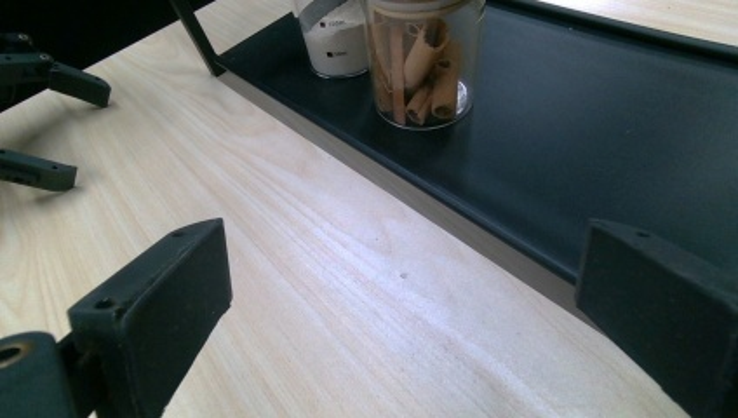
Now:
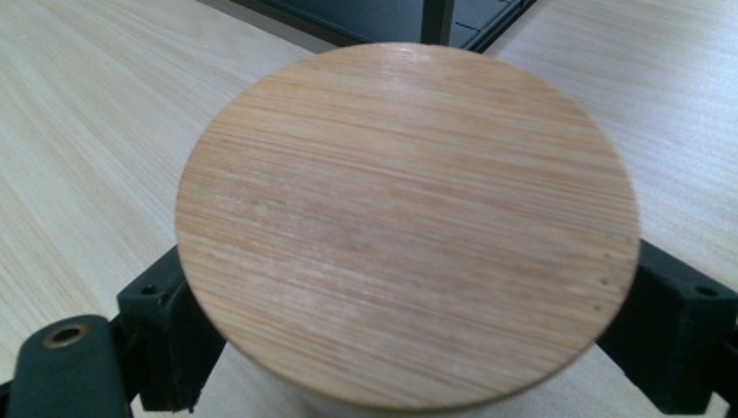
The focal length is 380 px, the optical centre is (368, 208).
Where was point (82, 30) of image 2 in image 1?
[248, 228]
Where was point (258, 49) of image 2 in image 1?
[472, 285]
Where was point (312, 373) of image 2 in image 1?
out of view
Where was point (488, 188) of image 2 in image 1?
out of view
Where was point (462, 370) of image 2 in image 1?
out of view
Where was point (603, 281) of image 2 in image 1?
out of view
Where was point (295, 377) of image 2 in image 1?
out of view
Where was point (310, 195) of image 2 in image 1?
out of view
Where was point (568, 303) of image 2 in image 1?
out of view
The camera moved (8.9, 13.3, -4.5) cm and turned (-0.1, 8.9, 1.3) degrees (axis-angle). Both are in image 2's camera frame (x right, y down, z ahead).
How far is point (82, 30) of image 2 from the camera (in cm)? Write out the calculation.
In image 1: (248, 228)
Lens distortion: small
Without the rotation = (248, 228) rotated by (0.1, -8.9, -1.3) degrees = (180, 232)
Parallax in y = 232 - 30 = 202 px
Pixels from centre = 232 - 208 = 24 px
Depth = (focal length · move down - pixels from centre · move ahead) / parallax = (380 · 13.3 - 24 · (-4.5)) / 202 = (5054 - (-108)) / 202 = 5162 / 202 = 25.6 cm
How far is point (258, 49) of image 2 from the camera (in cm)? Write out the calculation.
In image 1: (472, 285)
Lens distortion: small
Without the rotation = (472, 285) rotated by (0.1, -8.9, -1.3) degrees = (412, 280)
Parallax in y = 280 - 49 = 231 px
Pixels from centre = 280 - 208 = 72 px
Depth = (focal length · move down - pixels from centre · move ahead) / parallax = (380 · 13.3 - 72 · (-4.5)) / 231 = (5054 - (-324)) / 231 = 5378 / 231 = 23.3 cm
